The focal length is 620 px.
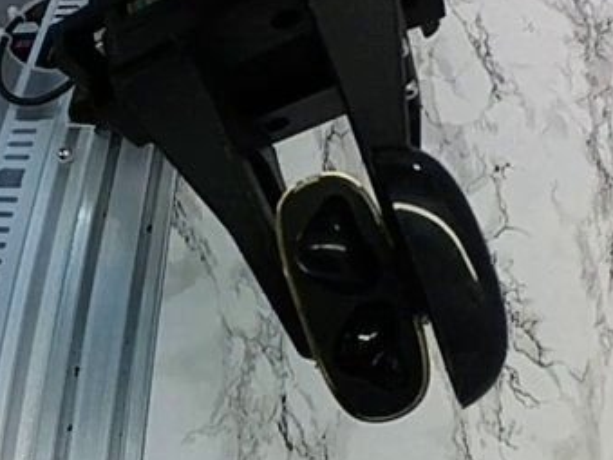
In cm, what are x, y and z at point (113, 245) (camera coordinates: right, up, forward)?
(-11.4, -0.8, 35.6)

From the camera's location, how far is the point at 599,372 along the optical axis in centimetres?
35.8

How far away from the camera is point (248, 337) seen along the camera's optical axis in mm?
338

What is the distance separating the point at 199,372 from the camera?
324 mm

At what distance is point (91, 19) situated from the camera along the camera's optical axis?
5.89 inches

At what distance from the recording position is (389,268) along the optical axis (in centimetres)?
12.5

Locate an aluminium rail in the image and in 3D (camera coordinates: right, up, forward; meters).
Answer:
(64, 388), at (-0.130, -0.084, 0.310)

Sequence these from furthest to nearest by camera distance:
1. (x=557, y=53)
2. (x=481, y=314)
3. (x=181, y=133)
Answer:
(x=557, y=53)
(x=181, y=133)
(x=481, y=314)

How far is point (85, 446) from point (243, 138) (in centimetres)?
22.3

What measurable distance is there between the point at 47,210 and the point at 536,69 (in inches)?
15.35

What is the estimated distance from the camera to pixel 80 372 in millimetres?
316

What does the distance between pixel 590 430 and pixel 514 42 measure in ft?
1.048

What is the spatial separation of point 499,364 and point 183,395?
0.778 feet

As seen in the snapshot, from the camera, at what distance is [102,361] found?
0.320 m

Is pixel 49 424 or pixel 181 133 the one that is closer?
pixel 181 133

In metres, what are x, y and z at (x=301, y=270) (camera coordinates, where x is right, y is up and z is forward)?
(-0.001, -0.008, 0.125)

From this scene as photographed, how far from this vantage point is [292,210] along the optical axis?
130 mm

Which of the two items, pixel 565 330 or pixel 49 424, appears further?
pixel 565 330
